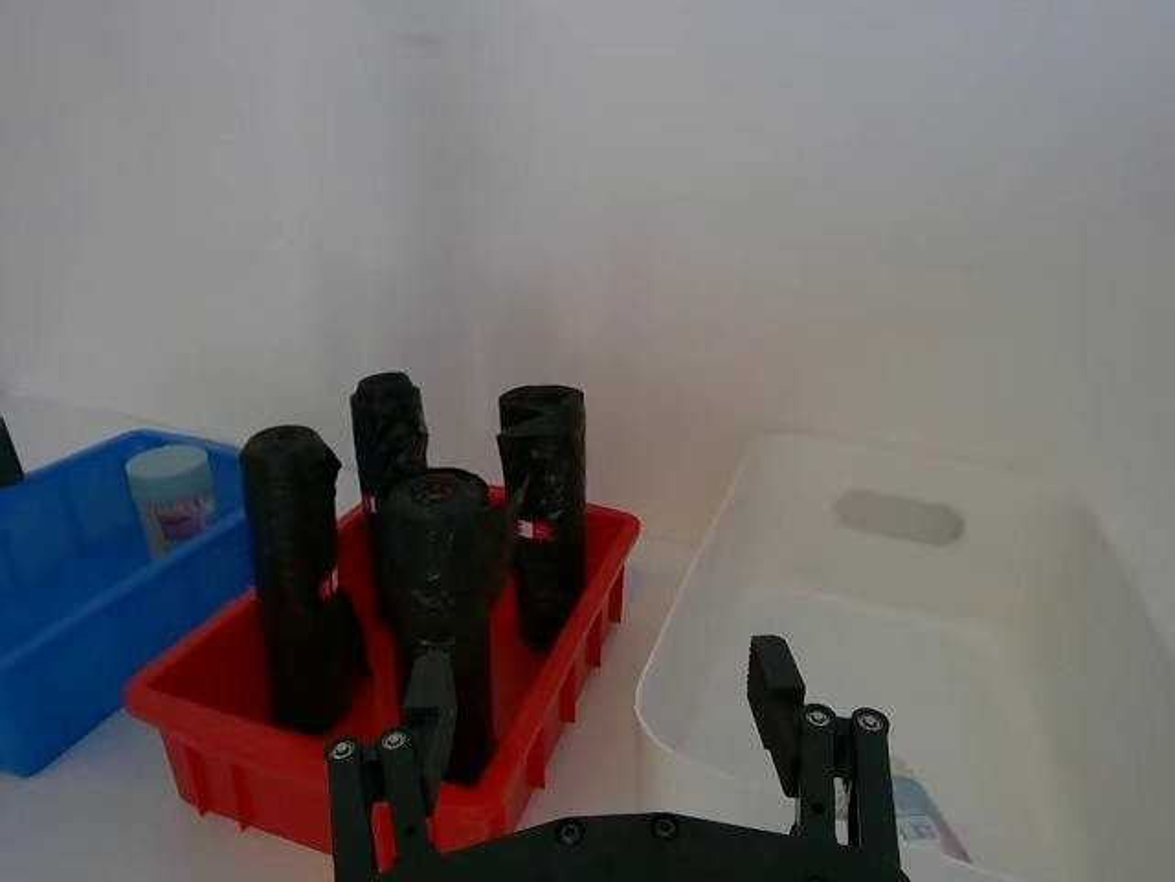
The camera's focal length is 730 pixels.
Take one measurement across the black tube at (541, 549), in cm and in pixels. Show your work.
True span ≈ 16.0 cm
Edges: (541, 386), (541, 649)
Span in the image = 649 - 386 = 263 px
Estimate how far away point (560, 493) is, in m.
0.399
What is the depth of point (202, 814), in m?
0.334
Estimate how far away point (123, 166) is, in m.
0.623
